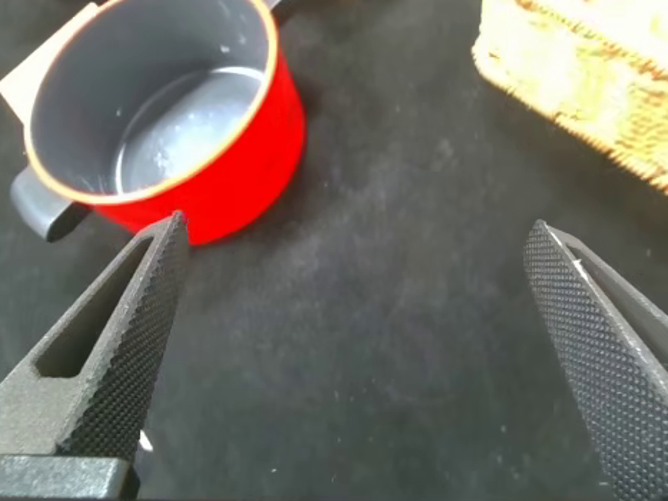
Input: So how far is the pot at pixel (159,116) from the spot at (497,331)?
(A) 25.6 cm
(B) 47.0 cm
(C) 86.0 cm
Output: A
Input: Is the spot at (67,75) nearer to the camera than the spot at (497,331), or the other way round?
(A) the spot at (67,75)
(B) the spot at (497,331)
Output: B
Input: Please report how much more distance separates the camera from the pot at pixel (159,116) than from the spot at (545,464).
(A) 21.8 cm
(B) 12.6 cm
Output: B
